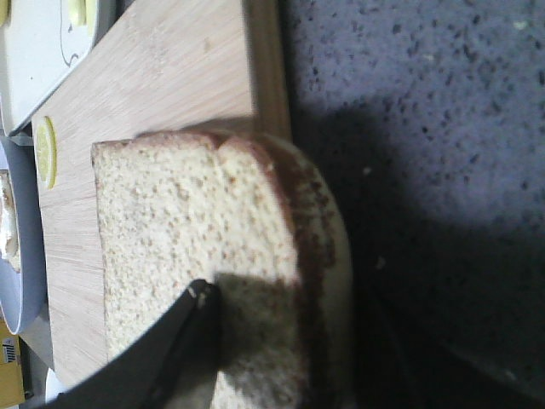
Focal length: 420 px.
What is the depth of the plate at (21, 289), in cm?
44.3
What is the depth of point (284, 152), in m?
0.10
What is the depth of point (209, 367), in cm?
10.3
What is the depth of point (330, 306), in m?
0.10
